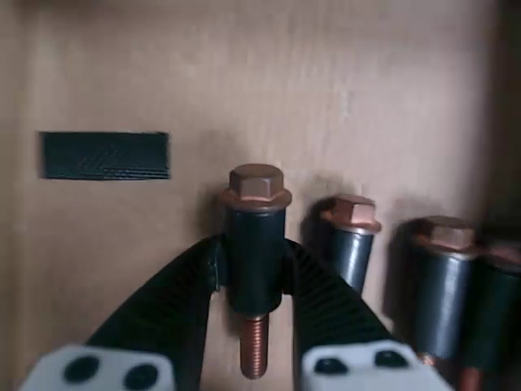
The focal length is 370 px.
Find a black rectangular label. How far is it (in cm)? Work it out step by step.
Pixel: (105, 155)
Edge pixels: (40, 156), (169, 156)
Size in pixels = 169 - 40 = 129 px
Physical size ≈ 4.9 cm
Distance from the camera = focal length * physical size / size in pixels = 370 * 4.9 / 129 = 14.1 cm
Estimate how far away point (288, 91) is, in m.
0.13
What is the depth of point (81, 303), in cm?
14.5
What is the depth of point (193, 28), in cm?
13.0
